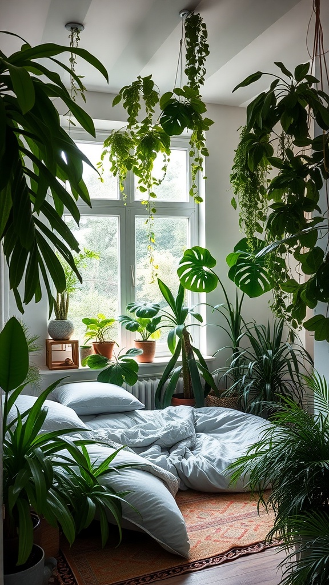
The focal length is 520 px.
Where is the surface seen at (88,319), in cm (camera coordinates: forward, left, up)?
(431, 63, -22)

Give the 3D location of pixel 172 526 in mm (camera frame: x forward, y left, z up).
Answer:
(2336, -35, -1047)

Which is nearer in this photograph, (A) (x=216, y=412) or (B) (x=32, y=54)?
(B) (x=32, y=54)

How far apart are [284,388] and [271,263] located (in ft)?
5.57

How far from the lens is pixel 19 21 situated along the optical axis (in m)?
3.00

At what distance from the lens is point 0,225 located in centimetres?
113

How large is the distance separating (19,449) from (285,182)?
1481mm

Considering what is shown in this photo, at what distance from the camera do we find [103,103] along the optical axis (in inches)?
168

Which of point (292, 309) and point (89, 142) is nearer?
point (292, 309)

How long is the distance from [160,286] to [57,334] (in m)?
0.94

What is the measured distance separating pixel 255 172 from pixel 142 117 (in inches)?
66.5

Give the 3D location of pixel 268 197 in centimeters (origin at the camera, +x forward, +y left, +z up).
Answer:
(241, -48, 44)

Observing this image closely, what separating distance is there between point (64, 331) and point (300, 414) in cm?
237

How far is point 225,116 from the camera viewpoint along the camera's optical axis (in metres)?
4.69

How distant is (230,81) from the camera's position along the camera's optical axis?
4074 mm

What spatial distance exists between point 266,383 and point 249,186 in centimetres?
165

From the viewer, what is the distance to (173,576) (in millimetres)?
2211

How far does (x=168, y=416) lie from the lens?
3811mm

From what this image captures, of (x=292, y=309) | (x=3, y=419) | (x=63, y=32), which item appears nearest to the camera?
(x=3, y=419)

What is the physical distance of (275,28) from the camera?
10.4 ft

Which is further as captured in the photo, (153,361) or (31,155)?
(153,361)

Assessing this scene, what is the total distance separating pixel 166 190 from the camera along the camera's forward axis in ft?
15.6

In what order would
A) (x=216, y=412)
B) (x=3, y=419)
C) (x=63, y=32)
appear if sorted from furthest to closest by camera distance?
(x=216, y=412) → (x=63, y=32) → (x=3, y=419)
